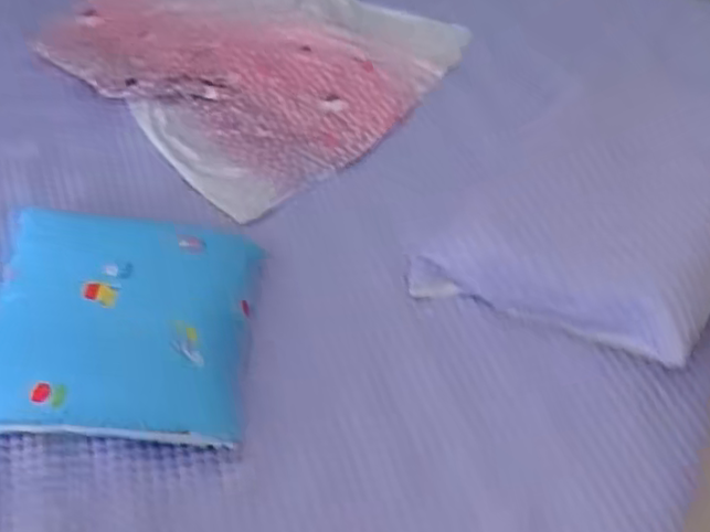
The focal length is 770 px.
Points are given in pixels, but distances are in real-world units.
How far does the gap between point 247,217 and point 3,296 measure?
46.1 centimetres

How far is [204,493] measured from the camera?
3.245ft

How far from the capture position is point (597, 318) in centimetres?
115.8

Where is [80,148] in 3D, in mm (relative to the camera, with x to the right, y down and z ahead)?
(-543, -232, 1507)

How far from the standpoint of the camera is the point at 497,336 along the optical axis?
1.202 metres

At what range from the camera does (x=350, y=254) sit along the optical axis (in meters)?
1.347

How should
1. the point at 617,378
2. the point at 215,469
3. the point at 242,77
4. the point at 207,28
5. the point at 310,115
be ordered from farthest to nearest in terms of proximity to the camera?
the point at 207,28, the point at 242,77, the point at 310,115, the point at 617,378, the point at 215,469

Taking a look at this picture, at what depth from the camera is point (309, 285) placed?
138.5 cm

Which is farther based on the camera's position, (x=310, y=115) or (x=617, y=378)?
(x=310, y=115)

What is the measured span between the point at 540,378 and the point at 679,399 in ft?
0.620

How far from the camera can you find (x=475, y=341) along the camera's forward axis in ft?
3.974

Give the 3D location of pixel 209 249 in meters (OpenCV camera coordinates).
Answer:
(-0.228, -0.025, 1.203)

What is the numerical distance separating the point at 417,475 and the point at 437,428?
104 mm

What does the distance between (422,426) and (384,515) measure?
0.610ft

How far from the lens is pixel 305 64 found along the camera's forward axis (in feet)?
6.218

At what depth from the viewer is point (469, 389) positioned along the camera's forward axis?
1186mm

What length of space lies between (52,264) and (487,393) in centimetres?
68.5

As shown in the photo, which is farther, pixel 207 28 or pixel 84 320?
pixel 207 28

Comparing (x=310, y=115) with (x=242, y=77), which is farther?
(x=242, y=77)

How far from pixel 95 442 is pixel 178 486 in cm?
12.2

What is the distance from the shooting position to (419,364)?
4.048ft

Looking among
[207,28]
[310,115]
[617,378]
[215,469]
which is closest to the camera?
[215,469]

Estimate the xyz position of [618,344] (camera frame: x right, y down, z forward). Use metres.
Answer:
(0.381, 0.114, 1.129)
